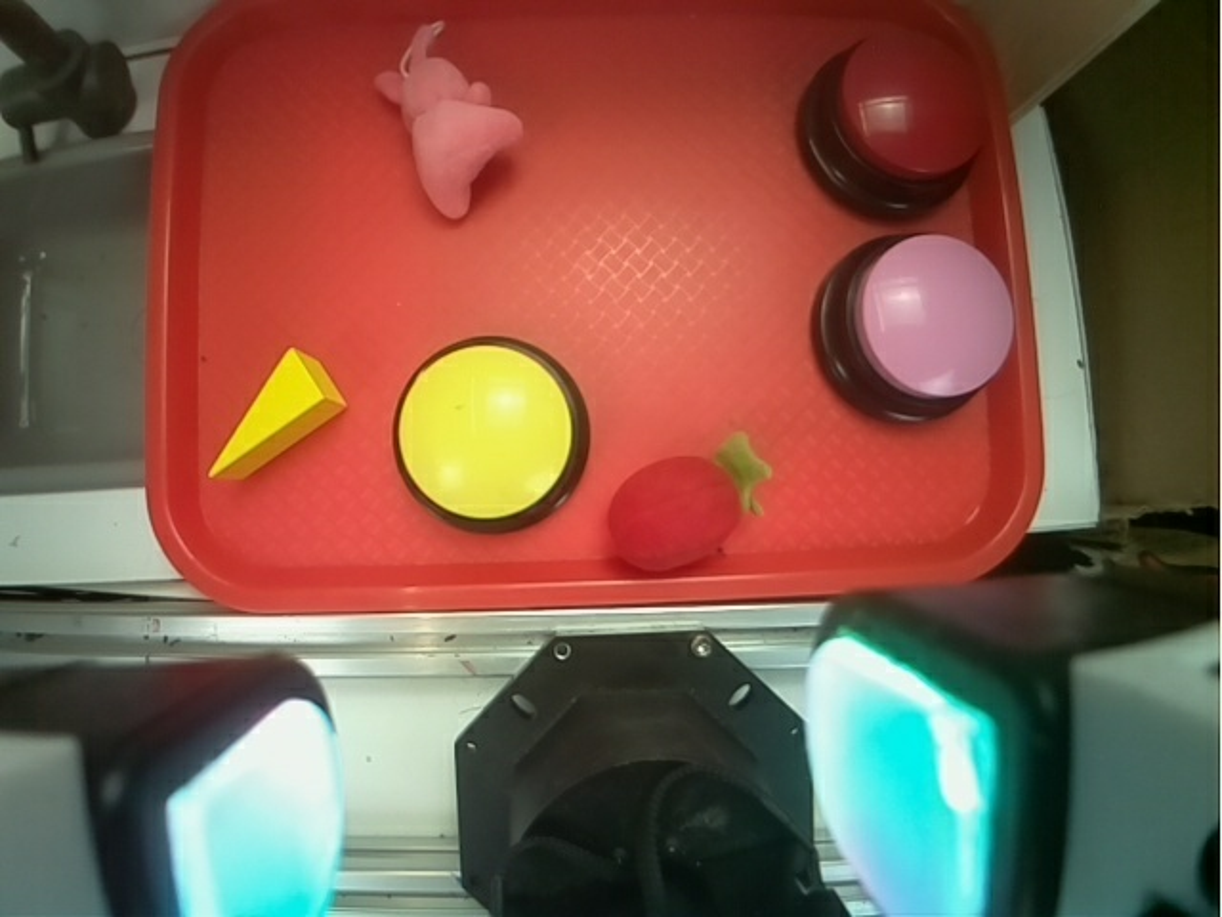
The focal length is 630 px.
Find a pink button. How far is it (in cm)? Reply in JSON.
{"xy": [936, 310], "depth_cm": 26.3}
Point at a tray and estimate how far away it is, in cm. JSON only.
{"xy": [655, 239], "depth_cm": 29.7}
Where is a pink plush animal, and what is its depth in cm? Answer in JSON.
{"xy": [455, 128], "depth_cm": 26.8}
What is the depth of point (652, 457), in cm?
29.2
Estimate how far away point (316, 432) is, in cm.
29.2
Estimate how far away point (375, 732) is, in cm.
28.4
